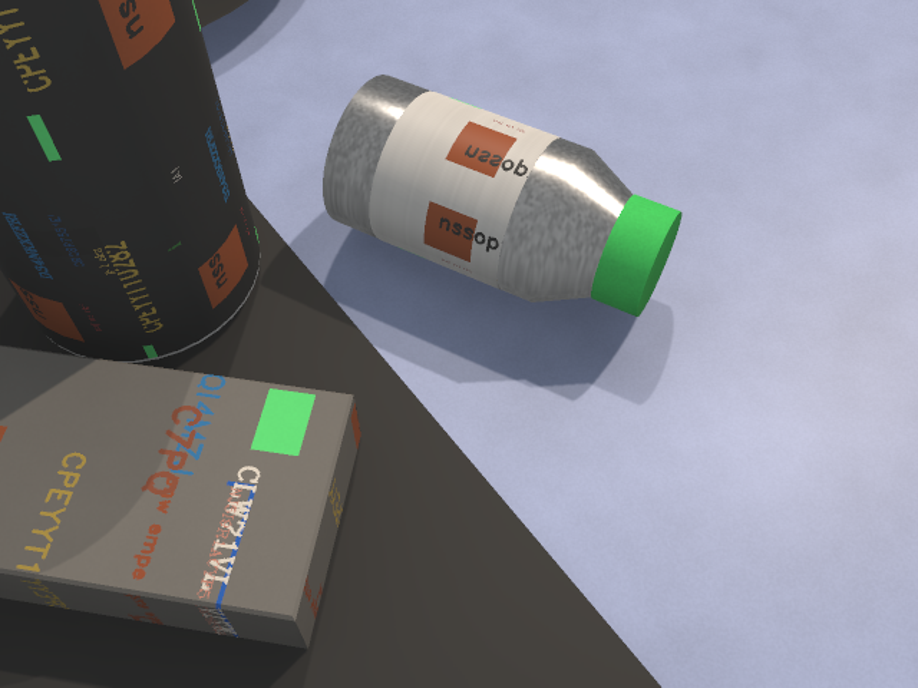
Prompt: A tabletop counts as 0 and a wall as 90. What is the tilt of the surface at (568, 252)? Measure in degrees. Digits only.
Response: 61

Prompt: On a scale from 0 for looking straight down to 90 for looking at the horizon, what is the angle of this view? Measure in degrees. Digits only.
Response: 34

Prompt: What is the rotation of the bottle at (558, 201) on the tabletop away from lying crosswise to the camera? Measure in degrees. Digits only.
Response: 28

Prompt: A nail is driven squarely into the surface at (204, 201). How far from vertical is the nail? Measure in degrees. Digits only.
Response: 90

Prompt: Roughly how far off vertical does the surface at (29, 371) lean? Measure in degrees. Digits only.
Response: 90

